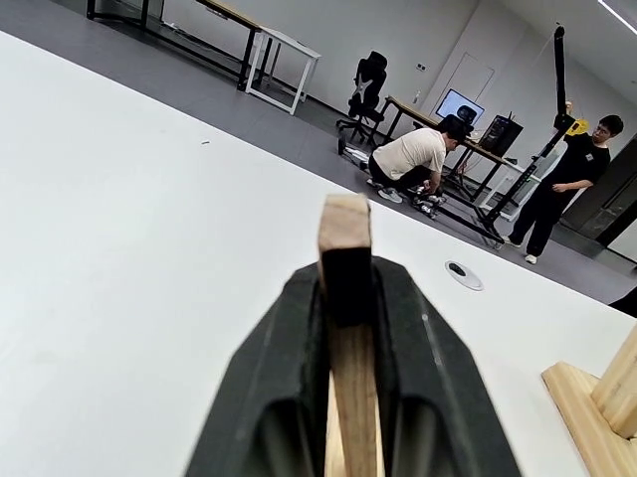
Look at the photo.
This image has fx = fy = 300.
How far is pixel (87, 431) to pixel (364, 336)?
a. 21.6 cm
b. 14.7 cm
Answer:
b
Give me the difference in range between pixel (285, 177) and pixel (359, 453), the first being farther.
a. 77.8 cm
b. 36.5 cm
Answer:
b
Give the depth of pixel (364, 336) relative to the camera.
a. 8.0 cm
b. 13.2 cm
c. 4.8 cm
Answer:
a
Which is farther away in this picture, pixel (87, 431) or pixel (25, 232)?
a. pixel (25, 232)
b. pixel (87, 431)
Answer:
a
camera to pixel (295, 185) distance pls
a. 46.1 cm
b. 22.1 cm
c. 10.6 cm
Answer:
a
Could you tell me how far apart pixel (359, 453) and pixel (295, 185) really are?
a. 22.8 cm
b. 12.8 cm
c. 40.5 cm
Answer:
c
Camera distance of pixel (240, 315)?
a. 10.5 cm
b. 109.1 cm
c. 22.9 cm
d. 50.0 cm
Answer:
c
